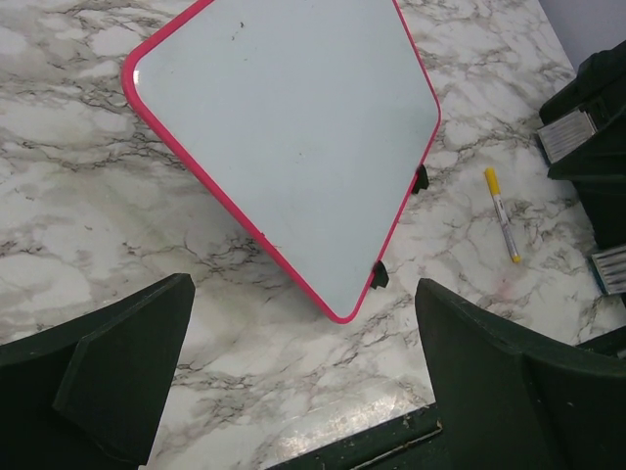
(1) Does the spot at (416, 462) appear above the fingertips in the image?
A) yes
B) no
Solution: B) no
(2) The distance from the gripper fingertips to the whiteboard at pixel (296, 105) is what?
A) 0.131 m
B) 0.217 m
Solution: B) 0.217 m
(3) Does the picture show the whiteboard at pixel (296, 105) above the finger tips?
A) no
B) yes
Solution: B) yes
